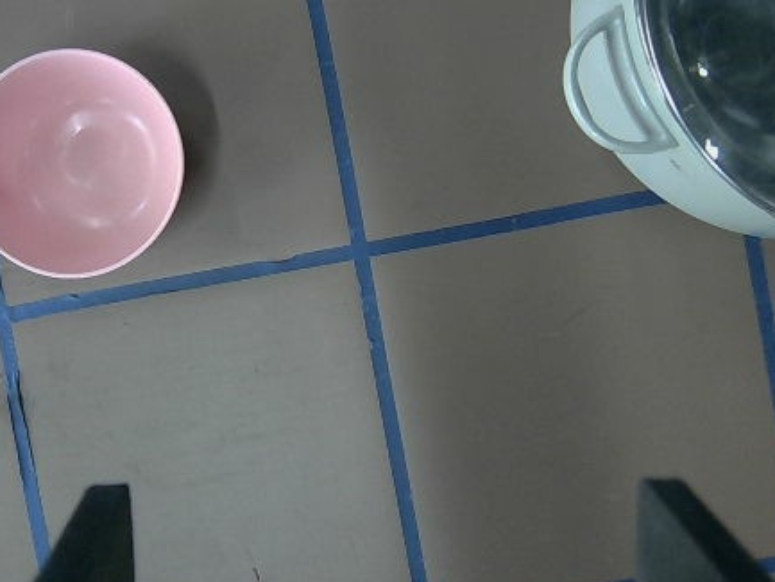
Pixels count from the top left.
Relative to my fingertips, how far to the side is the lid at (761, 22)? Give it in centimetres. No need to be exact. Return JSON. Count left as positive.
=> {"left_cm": -24}
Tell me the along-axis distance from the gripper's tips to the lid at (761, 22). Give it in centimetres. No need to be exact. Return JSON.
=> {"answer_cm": 33}
